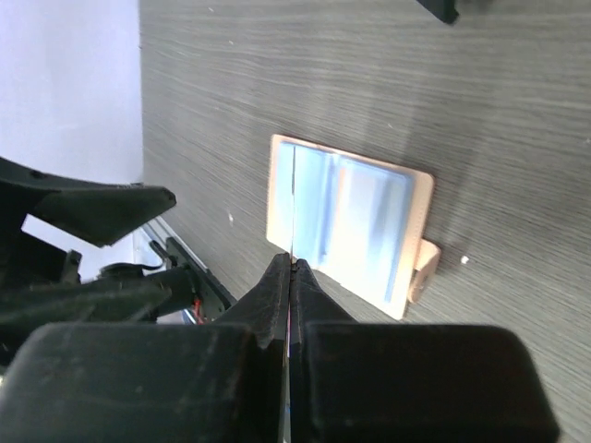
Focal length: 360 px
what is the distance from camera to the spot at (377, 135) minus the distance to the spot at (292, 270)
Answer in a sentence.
Compared with the spot at (292, 270), the spot at (377, 135) is farther from the lens by 11.9 centimeters.
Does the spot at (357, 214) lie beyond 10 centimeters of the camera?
yes
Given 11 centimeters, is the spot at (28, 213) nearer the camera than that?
no
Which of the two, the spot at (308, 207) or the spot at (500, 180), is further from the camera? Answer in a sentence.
From the camera's viewpoint, the farther of the spot at (308, 207) and the spot at (500, 180) is the spot at (308, 207).
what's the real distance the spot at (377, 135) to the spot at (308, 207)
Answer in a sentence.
The distance of the spot at (377, 135) from the spot at (308, 207) is about 8.8 centimeters.
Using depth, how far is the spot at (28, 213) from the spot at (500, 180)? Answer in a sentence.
The distance of the spot at (28, 213) from the spot at (500, 180) is about 28.2 centimeters.
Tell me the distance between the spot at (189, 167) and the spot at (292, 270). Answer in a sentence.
The real-world distance between the spot at (189, 167) and the spot at (292, 270) is approximately 40.6 centimeters.
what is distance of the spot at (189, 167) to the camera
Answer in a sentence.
By my estimate, the spot at (189, 167) is 49.2 centimeters from the camera.
